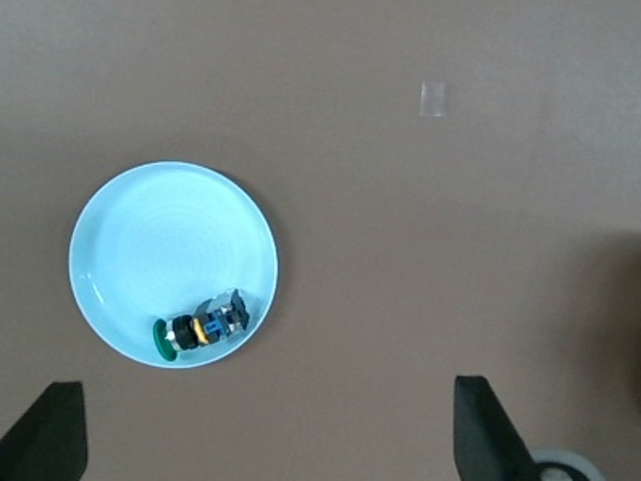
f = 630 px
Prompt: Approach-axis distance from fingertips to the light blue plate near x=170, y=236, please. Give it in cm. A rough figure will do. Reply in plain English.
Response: To be level with the light blue plate near x=170, y=236, the gripper must still advance 39 cm.

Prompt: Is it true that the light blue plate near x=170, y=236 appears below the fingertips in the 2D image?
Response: No.

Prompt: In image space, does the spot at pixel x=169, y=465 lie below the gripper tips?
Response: Yes.

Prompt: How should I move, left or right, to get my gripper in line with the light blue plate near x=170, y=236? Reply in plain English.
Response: To grasp the light blue plate near x=170, y=236, the jaws have to slide left.

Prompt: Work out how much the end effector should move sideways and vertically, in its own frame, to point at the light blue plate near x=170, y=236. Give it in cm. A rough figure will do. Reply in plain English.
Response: In the gripper frame, pointing the fingers straight at the light blue plate near x=170, y=236 calls for a shift of 12 cm to the left and 4 cm down.

